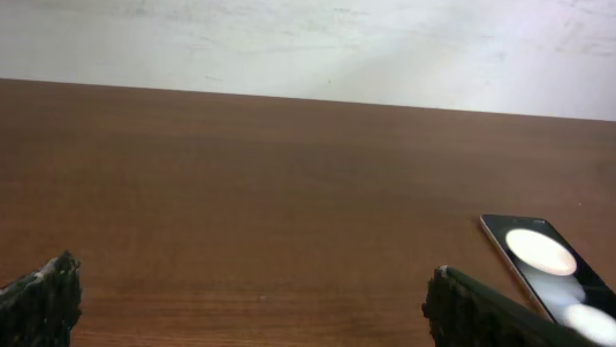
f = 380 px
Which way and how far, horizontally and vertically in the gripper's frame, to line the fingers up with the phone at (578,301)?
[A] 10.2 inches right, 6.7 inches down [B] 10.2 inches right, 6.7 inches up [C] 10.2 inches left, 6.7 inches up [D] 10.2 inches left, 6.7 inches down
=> [A] 10.2 inches right, 6.7 inches down
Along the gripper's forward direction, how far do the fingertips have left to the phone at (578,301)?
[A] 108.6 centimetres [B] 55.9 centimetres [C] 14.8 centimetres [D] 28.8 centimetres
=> [C] 14.8 centimetres
